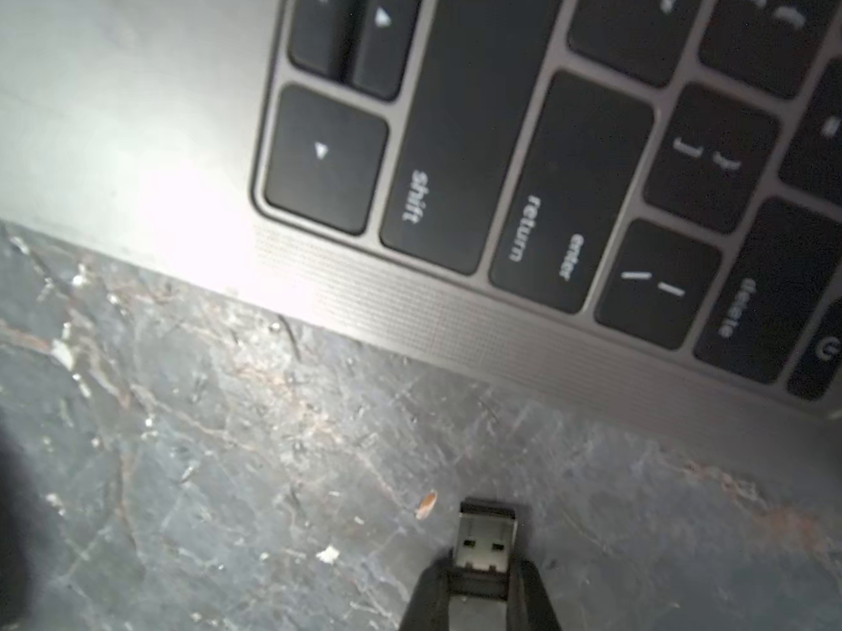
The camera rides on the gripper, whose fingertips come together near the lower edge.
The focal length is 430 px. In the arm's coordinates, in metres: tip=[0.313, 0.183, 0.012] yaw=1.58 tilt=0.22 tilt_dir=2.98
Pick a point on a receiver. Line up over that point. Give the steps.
Receiver: pixel (487, 543)
Spot straight below the gripper: (479, 601)
Gap right in the image ≈ 0.001 m
Gap up in the image ≈ 0.014 m
Image right, in the arm's axes = (cos(yaw), sin(yaw)) = (cos(1.58), sin(1.58)) = (-0.009, 1.000)
Image up, in the arm's axes = (-sin(yaw), cos(yaw)) = (-1.000, -0.009)
Move = gap right × image right + gap up × image up = 0.001 × (-0.009, 1.000) + 0.014 × (-1.000, -0.009) = (-0.014, 0.001) m
Goal = tip + move = (0.313, 0.183) + (-0.014, 0.001) = (0.299, 0.184) m
Distance to move = √((-0.014)² + 0.001²) = 0.014 m
Lined up to begin with (within 0.02 m)? 0.014 < 0.02, so yes
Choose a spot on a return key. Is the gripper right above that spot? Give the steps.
Return key: pixel (543, 205)
Spot straight below the gripper: (479, 601)
Gap right in the image ≈ 0.009 m
Gap up in the image ≈ 0.078 m
Image right, in the arm's axes = (cos(yaw), sin(yaw)) = (cos(1.58), sin(1.58)) = (-0.009, 1.000)
Image up, in the arm's axes = (-sin(yaw), cos(yaw)) = (-1.000, -0.009)
Move = gap right × image right + gap up × image up = 0.009 × (-0.009, 1.000) + 0.078 × (-1.000, -0.009) = (-0.078, 0.008) m
Goal = tip + move = (0.313, 0.183) + (-0.078, 0.008) = (0.235, 0.191) m
Distance to move = √((-0.078)² + 0.008²) = 0.078 m
Lined up (within 0.02 m)? 0.078 ≥ 0.02, so no
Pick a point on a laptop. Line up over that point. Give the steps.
Laptop: pixel (71, 120)
Spot straight below the gripper: (479, 601)
Gap right in the image ≈ -0.068 m
Gap up in the image ≈ 0.090 m
Image right, in the arm's axes = (cos(yaw), sin(yaw)) = (cos(1.58), sin(1.58)) = (-0.009, 1.000)
Image up, in the arm's axes = (-sin(yaw), cos(yaw)) = (-1.000, -0.009)
Move = gap right × image right + gap up × image up = -0.068 × (-0.009, 1.000) + 0.090 × (-1.000, -0.009) = (-0.089, -0.069) m
Goal = tip + move = (0.313, 0.183) + (-0.089, -0.069) = (0.224, 0.114) m
Distance to move = √((-0.089)² + (-0.069)²) = 0.113 m
Lined up to begin with (within 0.02 m)? 0.113 ≥ 0.02, so no
